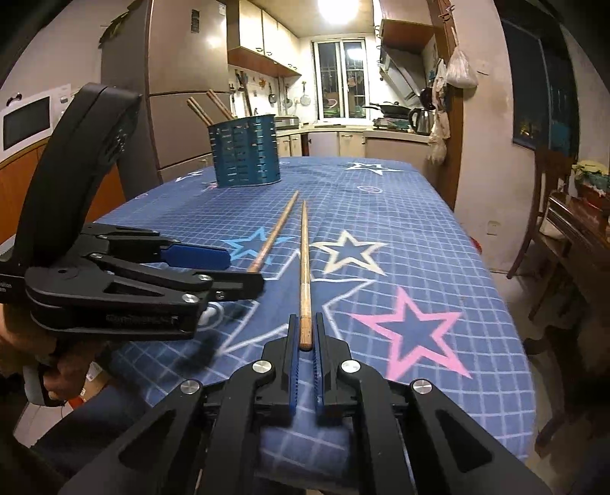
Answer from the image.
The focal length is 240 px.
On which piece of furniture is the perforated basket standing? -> The perforated basket is standing on the table.
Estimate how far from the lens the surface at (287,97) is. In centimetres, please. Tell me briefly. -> About 284.2 cm from the camera.
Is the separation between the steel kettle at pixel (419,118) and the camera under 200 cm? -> yes
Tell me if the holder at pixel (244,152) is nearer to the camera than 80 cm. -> yes
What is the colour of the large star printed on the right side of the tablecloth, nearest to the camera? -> Pink
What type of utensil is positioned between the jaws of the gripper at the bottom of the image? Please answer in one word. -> Chopstick
